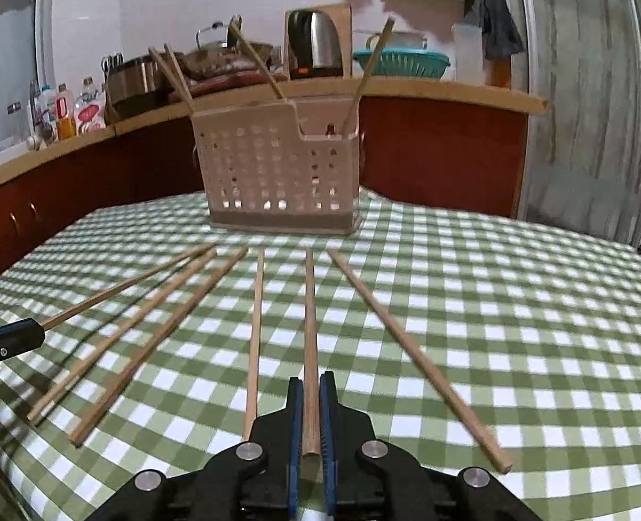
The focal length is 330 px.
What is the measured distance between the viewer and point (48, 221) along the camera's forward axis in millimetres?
654

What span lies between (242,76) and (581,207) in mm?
1509

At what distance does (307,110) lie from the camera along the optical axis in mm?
347

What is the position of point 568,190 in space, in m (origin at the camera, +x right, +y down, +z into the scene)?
(1.144, -0.372, 1.176)

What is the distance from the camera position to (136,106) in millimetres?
898

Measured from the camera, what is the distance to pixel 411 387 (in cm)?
16.7

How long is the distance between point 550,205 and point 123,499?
5.490 ft

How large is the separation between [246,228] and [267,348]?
20.4 centimetres

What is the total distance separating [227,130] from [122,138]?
0.767 meters

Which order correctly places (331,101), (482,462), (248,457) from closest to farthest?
(248,457)
(482,462)
(331,101)

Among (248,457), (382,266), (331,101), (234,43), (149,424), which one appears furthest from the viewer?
(234,43)

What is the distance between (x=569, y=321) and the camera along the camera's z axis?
0.674 feet

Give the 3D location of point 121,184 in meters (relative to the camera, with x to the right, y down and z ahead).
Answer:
(-0.630, -0.265, 0.899)

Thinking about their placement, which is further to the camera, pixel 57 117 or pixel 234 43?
pixel 57 117

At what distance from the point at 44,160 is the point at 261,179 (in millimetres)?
726

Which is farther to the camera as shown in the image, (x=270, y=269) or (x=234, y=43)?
(x=234, y=43)

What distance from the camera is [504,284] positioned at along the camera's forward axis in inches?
10.05

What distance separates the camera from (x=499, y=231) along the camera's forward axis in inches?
13.89

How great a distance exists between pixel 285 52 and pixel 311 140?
1.052 meters

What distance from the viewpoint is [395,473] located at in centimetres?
6.1

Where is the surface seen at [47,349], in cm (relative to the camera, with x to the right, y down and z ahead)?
(-23.8, 6.8, 20.4)

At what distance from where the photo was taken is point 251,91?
0.659m

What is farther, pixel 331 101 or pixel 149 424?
pixel 331 101
